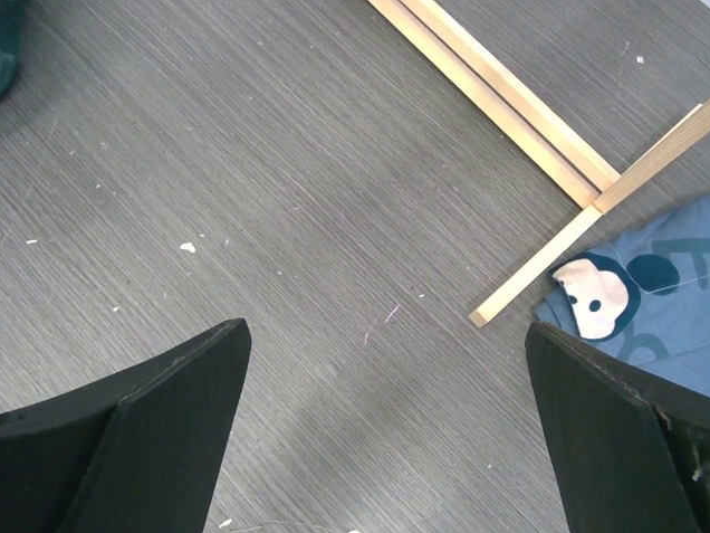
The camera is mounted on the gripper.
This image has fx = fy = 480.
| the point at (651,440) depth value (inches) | 2.9 |
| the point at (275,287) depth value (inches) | 13.8 |
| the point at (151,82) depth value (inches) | 15.7 |
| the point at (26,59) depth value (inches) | 15.7 |
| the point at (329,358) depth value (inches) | 13.2 |
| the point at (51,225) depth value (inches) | 14.1 |
